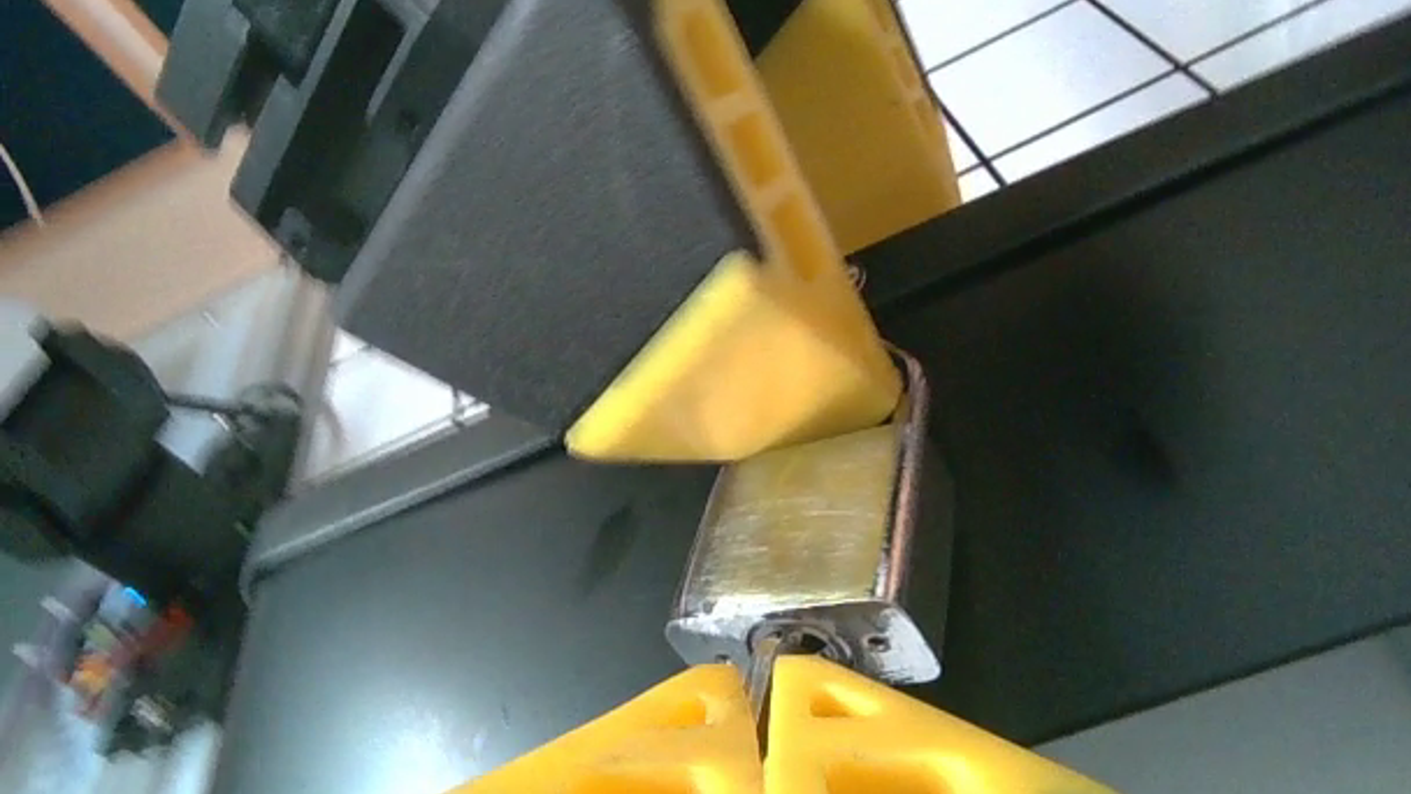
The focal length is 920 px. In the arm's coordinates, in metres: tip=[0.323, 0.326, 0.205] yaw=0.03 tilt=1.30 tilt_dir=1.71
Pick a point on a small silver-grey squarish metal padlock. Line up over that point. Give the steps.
Small silver-grey squarish metal padlock: at (815, 518)
Going straight down, the gripper lands at: (811, 774)
Offset right in the image ~ 0.008 m
Offset up in the image ~ 0.021 m
Image right, in the arm's axes = (cos(yaw), sin(yaw)) = (cos(0.03), sin(0.03)) = (1.000, 0.030)
Image up, in the arm's axes = (-sin(yaw), cos(yaw)) = (-0.030, 1.000)
Move = offset right * image right + offset up * image up = 0.008 * (1.000, 0.030) + 0.021 * (-0.030, 1.000) = (0.007, 0.021) m
Goal = tip + move = (0.323, 0.326) + (0.007, 0.021) = (0.330, 0.347) m
Length of the move = sqrt(0.007**2 + 0.021**2) = 0.022 m
Lined up before the move (within 0.02 m)? 0.022 >= 0.02, so no
